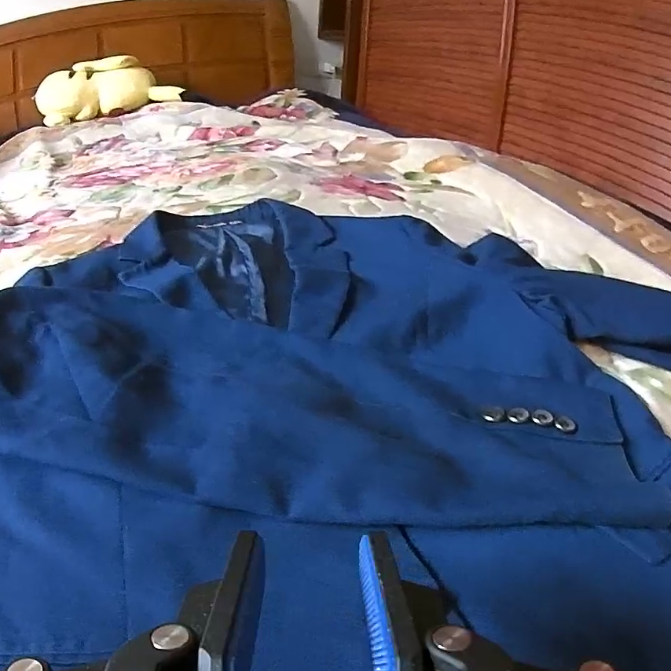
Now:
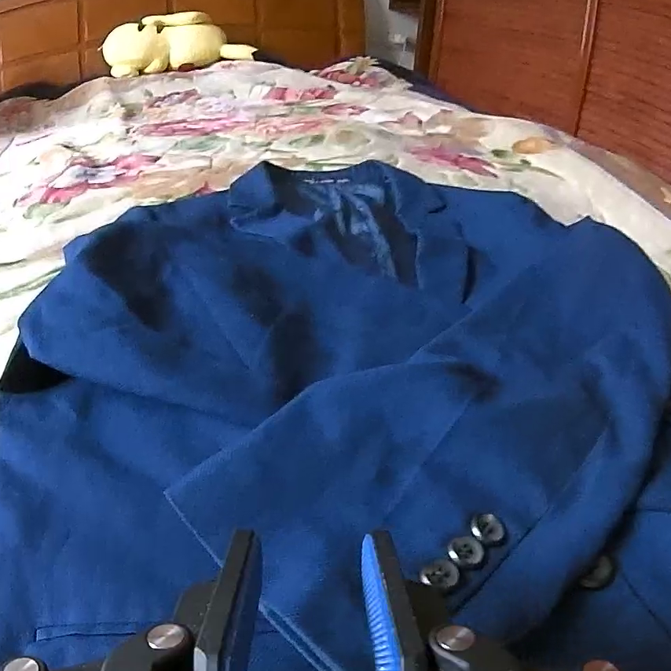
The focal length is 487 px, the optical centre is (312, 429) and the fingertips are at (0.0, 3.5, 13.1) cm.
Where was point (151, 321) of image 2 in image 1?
[14, 387]
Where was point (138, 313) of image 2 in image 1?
[4, 380]
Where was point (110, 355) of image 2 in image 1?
out of view
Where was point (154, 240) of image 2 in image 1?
[32, 303]
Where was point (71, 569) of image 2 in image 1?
out of view
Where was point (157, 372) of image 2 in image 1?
[12, 433]
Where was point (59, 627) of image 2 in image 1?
out of view
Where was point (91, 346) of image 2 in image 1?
out of view
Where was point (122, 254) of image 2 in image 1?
[0, 321]
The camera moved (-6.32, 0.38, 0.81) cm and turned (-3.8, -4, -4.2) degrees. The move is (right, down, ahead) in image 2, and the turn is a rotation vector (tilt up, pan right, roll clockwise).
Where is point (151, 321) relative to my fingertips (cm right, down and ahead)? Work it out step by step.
Match in image 1: (14, 387)
Lens distortion: too large to triangulate
Estimated depth ≈ 23.6 cm
Right of the camera ≈ -8.3 cm
Down from the camera ≈ -5.5 cm
From the fingertips = (right, down, depth) − fingertips = (-8.3, -5.5, 23.6) − (0.0, 3.5, 13.1) = (-8.3, -9.0, 10.5) cm
Between the fingers? no
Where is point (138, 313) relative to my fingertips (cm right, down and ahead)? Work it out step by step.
Match in image 1: (4, 380)
Lens distortion: too large to triangulate
Estimated depth ≈ 23.6 cm
Right of the camera ≈ -9.0 cm
Down from the camera ≈ -6.0 cm
From the fingertips = (right, down, depth) − fingertips = (-9.0, -6.0, 23.6) − (0.0, 3.5, 13.1) = (-9.0, -9.5, 10.5) cm
Between the fingers? no
